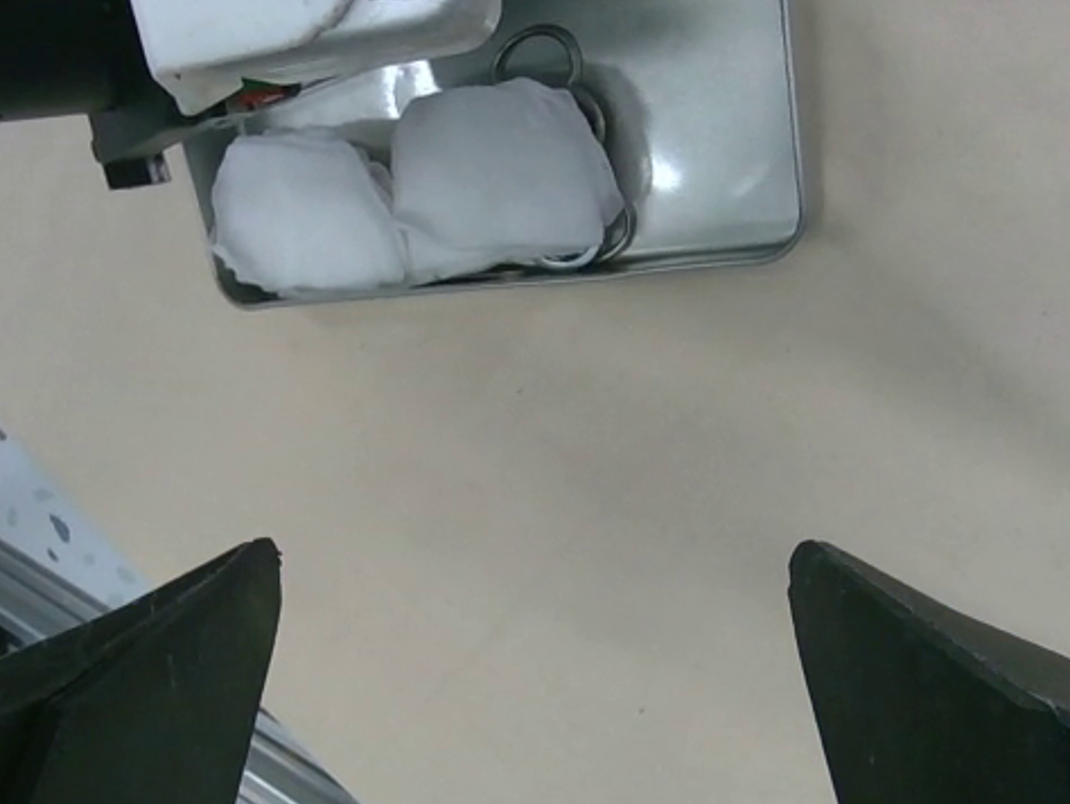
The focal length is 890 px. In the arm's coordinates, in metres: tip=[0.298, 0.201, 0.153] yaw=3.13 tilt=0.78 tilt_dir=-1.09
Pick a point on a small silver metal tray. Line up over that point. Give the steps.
Small silver metal tray: at (676, 1)
Where the gripper would land: (727, 430)
Offset right in the picture ≈ -0.017 m
Offset up in the picture ≈ 0.121 m
Picture right, in the arm's axes = (cos(yaw), sin(yaw)) = (cos(3.13), sin(3.13)) = (-1.000, 0.012)
Picture up, in the arm's axes = (-sin(yaw), cos(yaw)) = (-0.012, -1.000)
Move = offset right × picture right + offset up × picture up = -0.017 × (-1.000, 0.012) + 0.121 × (-0.012, -1.000) = (0.016, -0.121) m
Goal = tip + move = (0.298, 0.201) + (0.016, -0.121) = (0.314, 0.080) m
Distance to move = √(0.016² + (-0.121)²) = 0.122 m
Lined up before moving (within 0.02 m)? 0.122 ≥ 0.02, so no
